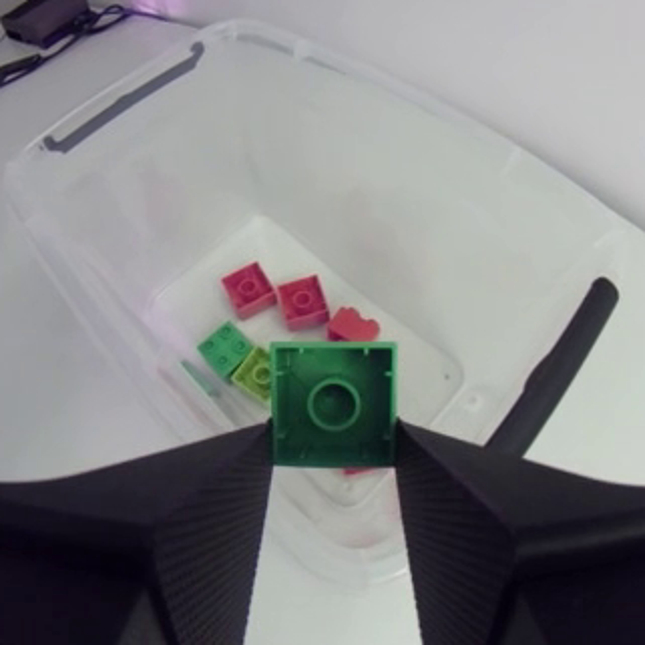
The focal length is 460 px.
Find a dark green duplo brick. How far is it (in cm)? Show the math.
Pixel: (332, 376)
Opposite edges: (333, 342), (333, 467)
Size in the image = 467 − 342 = 125 px
Actual size ≈ 3.1 cm
Depth = focal length × actual size ÷ size in the image = 460 × 3.1 ÷ 125 = 11.4 cm
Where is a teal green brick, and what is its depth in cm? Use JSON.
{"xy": [226, 348], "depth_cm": 31.5}
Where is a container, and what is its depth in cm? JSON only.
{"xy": [258, 153], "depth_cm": 34.2}
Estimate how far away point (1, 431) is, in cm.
30.3
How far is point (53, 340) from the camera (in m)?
0.342
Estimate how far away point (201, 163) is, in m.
0.319
